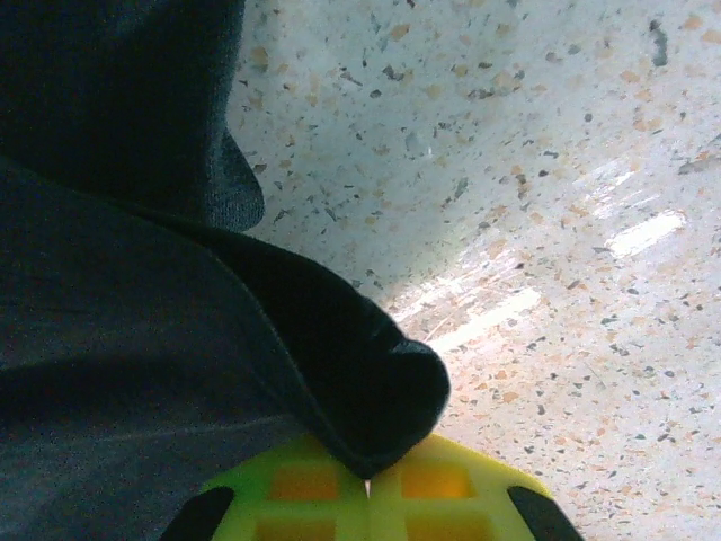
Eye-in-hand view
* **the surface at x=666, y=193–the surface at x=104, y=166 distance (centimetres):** 12
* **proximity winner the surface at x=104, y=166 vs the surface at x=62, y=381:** surface at x=104, y=166
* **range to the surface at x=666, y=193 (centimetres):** 9
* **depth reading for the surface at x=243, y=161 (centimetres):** 10
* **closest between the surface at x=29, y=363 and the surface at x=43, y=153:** surface at x=43, y=153
